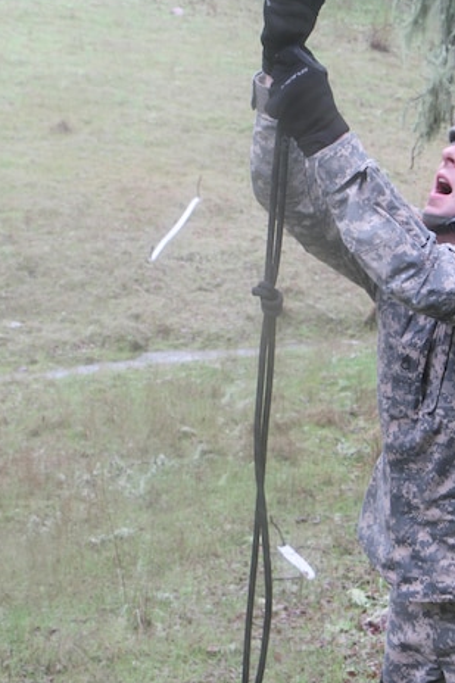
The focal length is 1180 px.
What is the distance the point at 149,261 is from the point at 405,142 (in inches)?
281

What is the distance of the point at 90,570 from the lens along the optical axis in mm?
6816

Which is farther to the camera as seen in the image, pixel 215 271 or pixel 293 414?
pixel 215 271

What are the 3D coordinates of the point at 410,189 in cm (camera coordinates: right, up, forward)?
(294, 244, 1919)

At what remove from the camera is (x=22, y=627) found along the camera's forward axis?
604 centimetres

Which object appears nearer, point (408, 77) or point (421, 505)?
point (421, 505)

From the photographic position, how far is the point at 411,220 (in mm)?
2234

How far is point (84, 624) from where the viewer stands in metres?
6.05

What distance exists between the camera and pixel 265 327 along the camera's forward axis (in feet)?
8.08

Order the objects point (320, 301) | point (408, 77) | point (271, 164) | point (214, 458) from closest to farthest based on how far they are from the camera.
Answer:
point (271, 164) < point (214, 458) < point (320, 301) < point (408, 77)

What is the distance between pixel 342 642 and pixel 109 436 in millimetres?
4337

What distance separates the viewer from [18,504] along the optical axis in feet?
27.0

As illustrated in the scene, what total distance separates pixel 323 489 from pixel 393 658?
534 cm

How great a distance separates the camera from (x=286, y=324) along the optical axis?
46.4 feet

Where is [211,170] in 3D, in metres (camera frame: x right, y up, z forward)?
(-0.27, 2.90, 20.41)

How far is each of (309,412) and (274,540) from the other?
8.65ft

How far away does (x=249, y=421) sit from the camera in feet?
32.1

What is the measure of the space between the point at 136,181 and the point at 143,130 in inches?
108

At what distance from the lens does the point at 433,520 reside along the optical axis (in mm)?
2537

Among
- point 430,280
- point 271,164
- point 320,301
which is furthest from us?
point 320,301

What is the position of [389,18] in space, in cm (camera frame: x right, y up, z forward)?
(377, 748, 2811)

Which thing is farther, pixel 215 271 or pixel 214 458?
pixel 215 271

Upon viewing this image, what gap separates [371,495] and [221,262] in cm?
1389
